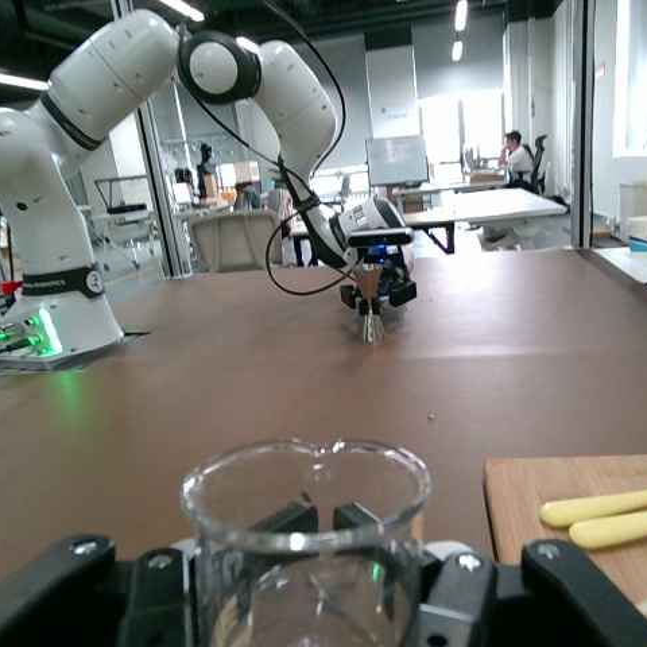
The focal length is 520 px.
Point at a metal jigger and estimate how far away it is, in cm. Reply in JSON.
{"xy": [367, 272], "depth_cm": 80.0}
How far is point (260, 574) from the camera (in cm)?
10.9
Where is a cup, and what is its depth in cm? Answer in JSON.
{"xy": [310, 539], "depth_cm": 10.9}
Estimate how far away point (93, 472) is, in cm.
51.6
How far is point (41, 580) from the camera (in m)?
0.094
